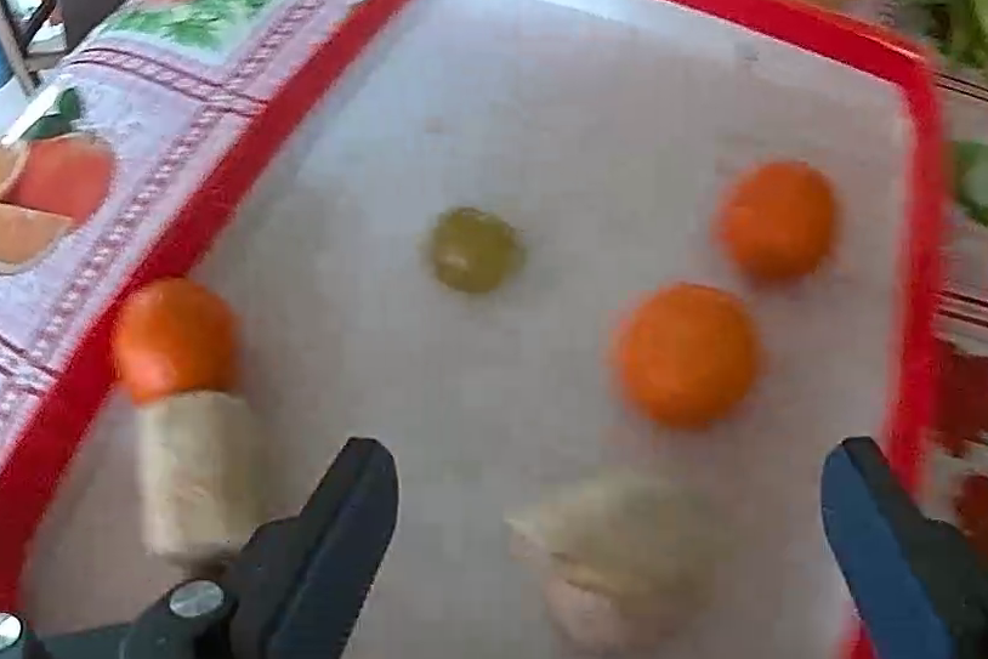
Query: Measuring horizontal pixel position from the image's left edge, is the orange at x=176, y=340 farther from that edge than the glossy green fruit at x=473, y=249?
Result: No
Query: Nudge the orange at x=176, y=340 a little rightward in the picture: are the glossy green fruit at x=473, y=249 and the orange at x=176, y=340 then closer together or further apart?
Result: Closer together
